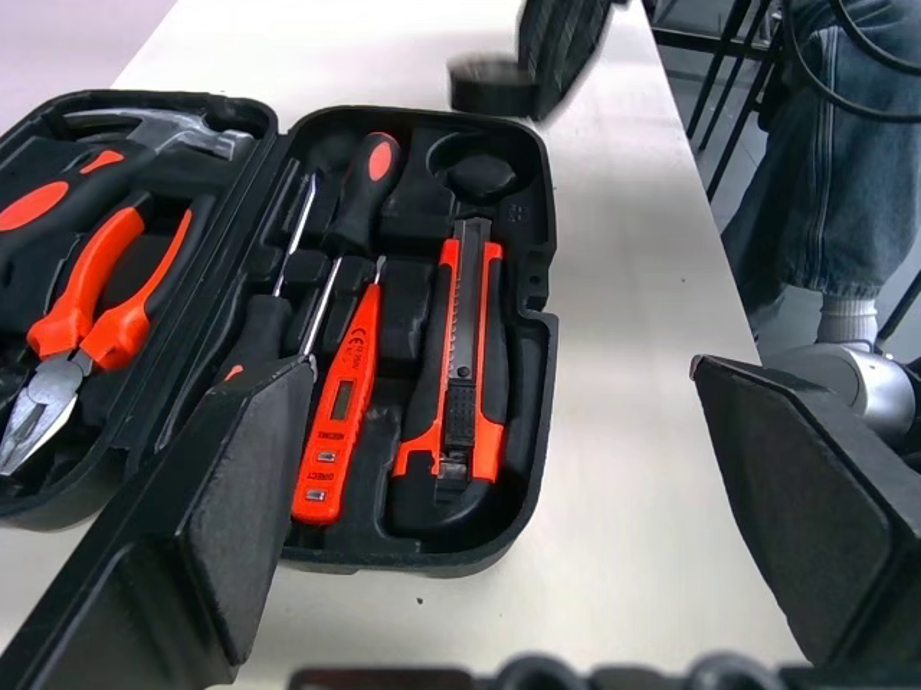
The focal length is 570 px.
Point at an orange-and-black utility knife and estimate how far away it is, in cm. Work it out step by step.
Location: (449, 456)
Opposite edges: (422, 372), (508, 389)
Size in pixels = sqrt((508 - 422)^2 + (389 - 372)^2) = 88 px
Physical size ≈ 3.4 cm
Depth = focal length * physical size / size in pixels = 570 * 3.4 / 88 = 22.0 cm
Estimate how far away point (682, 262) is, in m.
0.28
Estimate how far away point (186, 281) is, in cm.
23.0
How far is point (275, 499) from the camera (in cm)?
8.2
